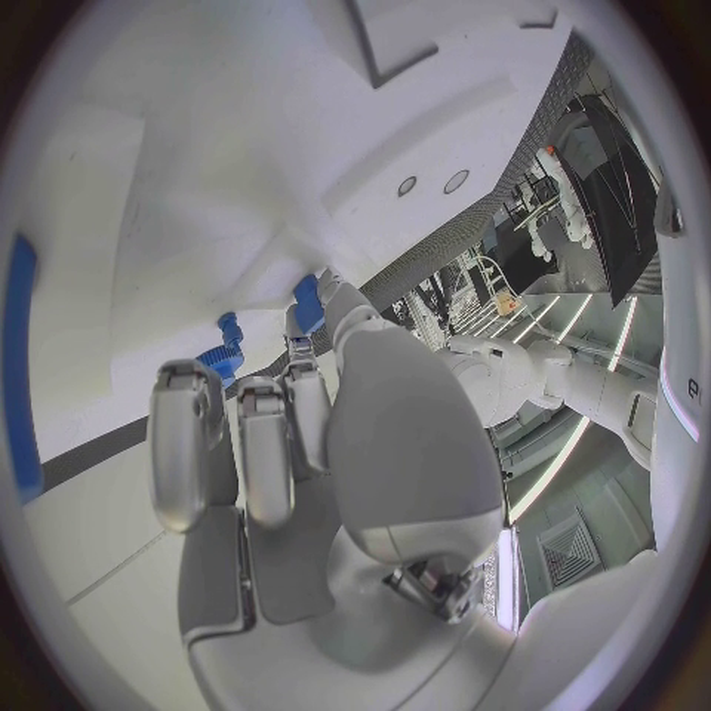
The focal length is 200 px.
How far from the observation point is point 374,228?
121 millimetres

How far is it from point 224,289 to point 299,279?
5.2cm

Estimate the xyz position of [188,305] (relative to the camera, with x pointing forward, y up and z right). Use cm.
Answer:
(8.0, 2.0, -7.9)

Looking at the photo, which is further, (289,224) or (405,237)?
(405,237)

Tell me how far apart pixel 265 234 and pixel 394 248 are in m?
0.129

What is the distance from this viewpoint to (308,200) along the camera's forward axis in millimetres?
73

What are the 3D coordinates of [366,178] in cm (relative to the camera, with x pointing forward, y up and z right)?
(7.6, 6.3, 0.8)

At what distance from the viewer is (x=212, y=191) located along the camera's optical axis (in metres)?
0.044

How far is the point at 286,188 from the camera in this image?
6.2 cm

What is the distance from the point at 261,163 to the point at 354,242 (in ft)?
0.281

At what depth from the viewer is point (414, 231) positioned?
158 millimetres

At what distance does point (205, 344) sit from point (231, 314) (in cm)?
3.3

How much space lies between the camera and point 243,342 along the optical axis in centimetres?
16.7

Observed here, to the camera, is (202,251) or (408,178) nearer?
(202,251)

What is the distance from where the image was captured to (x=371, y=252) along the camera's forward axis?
0.507 feet

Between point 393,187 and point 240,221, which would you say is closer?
point 240,221

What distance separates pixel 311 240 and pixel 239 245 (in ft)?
0.132

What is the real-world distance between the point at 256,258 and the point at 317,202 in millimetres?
36

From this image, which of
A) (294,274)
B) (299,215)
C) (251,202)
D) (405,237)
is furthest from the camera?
(405,237)

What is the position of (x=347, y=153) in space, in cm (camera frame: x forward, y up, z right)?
(5.9, 5.9, 0.0)

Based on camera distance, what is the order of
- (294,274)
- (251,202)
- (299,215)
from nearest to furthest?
(251,202), (299,215), (294,274)

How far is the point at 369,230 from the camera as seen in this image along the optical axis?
120mm

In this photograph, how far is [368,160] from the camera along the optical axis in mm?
66
